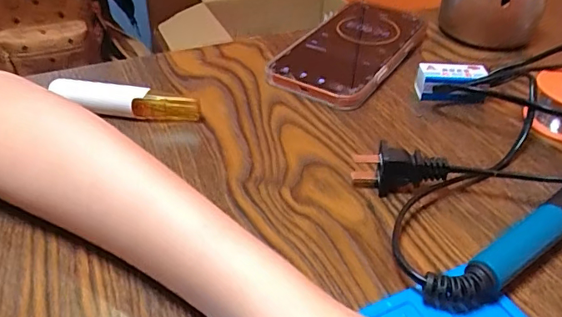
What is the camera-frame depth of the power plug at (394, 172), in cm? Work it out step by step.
Edges: (357, 155), (444, 179)
Physical size across the line of sight ≈ 5.2 cm
Size in the image = √((444 − 357)² + (179 − 155)²) = 90 px
Focal length ≈ 480 px
Distance from the camera = focal length × physical size ÷ size in the image = 480 × 5.2 ÷ 90 = 27.7 cm
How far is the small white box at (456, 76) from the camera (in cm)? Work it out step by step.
Edges: (416, 72), (487, 74)
Physical size across the line of sight ≈ 5.4 cm
Size in the image = √((487 − 416)² + (74 − 72)²) = 71 px
Distance from the camera = focal length × physical size ÷ size in the image = 480 × 5.4 ÷ 71 = 36.5 cm
